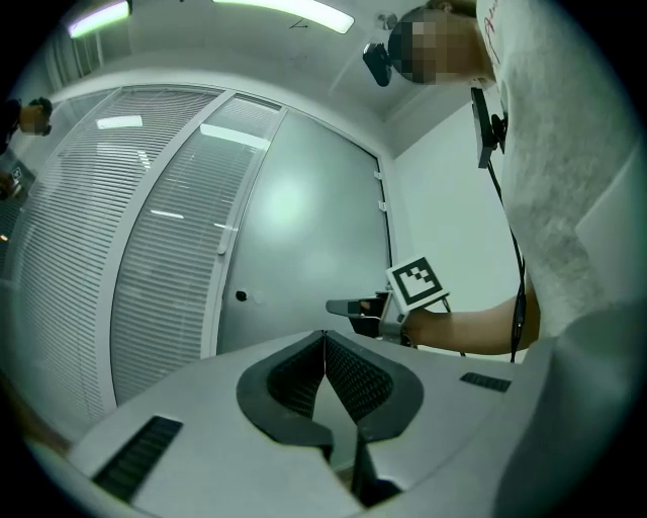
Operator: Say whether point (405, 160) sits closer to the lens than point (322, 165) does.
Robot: nope
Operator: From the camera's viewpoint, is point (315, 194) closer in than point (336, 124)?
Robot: yep
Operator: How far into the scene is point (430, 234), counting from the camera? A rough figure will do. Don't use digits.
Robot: ninety-four centimetres
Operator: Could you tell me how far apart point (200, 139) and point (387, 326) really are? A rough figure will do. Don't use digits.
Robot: one hundred five centimetres
